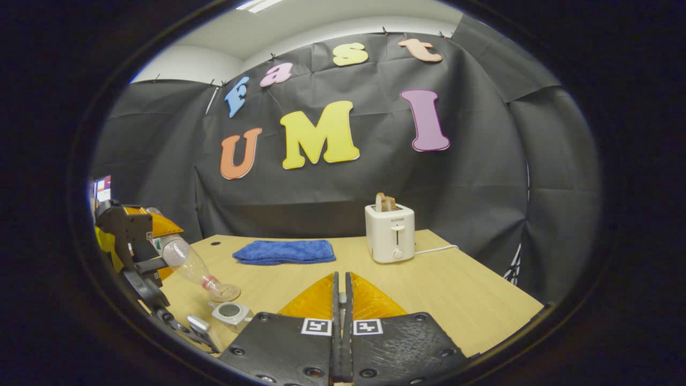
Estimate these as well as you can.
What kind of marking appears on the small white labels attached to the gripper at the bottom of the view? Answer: The labels bear black-and-white square fiducial marker patterns.
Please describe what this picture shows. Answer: A robotic gripper is positioned before a light wooden table holding several household items, with a black curtain decorated with colourful letters behind it.
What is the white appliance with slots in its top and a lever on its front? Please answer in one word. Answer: Toaster
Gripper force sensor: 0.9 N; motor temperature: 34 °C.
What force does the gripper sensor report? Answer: The gripper force sensor reports 0.9 N.
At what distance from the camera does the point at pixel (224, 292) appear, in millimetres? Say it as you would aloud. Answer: two hundred seventy-one millimetres
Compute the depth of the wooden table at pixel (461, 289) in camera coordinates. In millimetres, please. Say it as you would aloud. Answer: two hundred forty-seven millimetres
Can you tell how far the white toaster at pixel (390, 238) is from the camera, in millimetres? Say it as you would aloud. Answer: four hundred thirty-one millimetres
